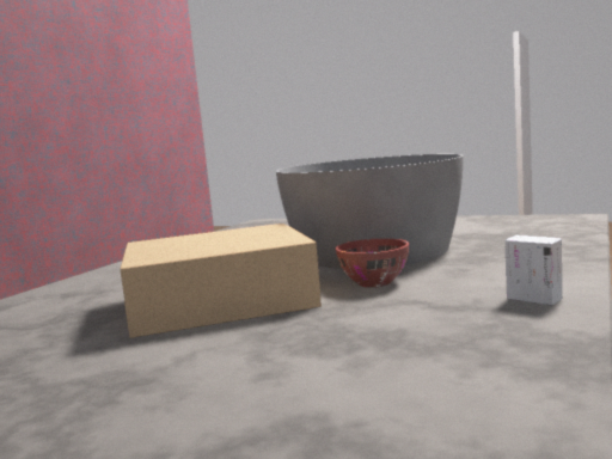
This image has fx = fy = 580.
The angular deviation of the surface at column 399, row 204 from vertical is 10°.
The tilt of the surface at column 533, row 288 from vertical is 0°.
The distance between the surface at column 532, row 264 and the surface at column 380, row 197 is 21.0cm.
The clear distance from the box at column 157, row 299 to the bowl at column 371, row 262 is 3.8cm.
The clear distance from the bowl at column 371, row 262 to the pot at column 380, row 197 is 1.9cm.
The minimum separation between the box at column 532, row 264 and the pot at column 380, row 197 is 15.9cm.
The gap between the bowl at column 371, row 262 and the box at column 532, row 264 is 11.1cm.
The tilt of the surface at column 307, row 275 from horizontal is 90°.
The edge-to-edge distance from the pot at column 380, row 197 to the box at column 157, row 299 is 3.6cm.
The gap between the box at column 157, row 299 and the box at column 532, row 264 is 17.9cm.
